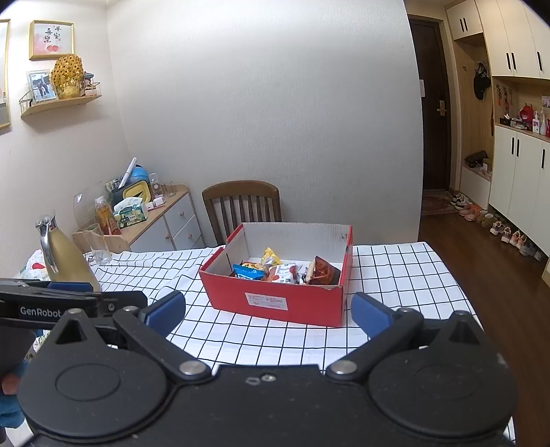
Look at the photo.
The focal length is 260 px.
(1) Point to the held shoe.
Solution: No held shoe in view, so I can't say.
(2) Tell me the distance from the viewpoint to the spot at pixel <458, 171>.
Solution: ~2360 millimetres
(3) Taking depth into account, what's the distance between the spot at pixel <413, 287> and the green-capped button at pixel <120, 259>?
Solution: I can't spot any green-capped button.
(4) In this picture, how far from the camera is the brown packet?
Solution: ~524 millimetres
